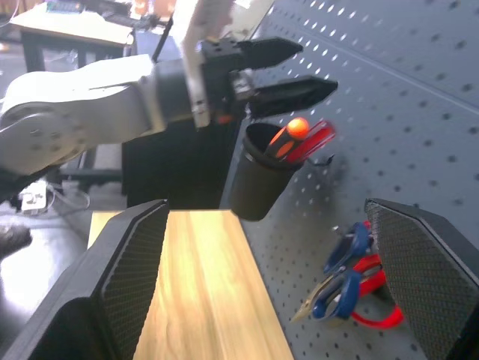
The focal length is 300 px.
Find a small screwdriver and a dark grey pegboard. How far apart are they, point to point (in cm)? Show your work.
Small screwdriver: pixel (292, 135), depth ≈ 29.7 cm
Dark grey pegboard: pixel (403, 110), depth ≈ 27.7 cm
Offset in the image plane ≈ 10.4 cm
Depth offset = 29.7 - 27.7 = 2.0 cm
Distance = √(offset in the image plane² + depth offset²) = √(10.4² + 2.0²) = 10.6 cm
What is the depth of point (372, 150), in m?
0.306
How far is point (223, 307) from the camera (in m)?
0.464
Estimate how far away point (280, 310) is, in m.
0.466
